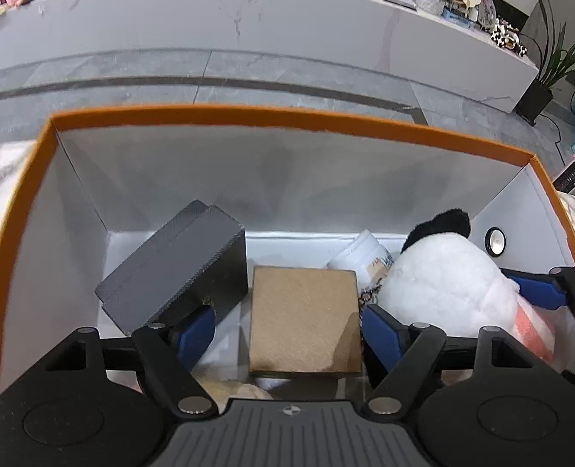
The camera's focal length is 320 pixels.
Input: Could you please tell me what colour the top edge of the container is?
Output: The top edge of the container is orange-brown.
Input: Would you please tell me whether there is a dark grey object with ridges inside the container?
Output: Yes, there is.
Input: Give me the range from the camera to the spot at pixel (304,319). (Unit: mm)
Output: Roughly 164 millimetres.
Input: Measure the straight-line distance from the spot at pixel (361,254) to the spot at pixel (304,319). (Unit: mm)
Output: About 66 millimetres, straight-line.
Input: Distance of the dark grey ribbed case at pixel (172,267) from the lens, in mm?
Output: That's 138 millimetres.
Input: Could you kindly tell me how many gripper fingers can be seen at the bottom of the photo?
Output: Two gripper fingers.
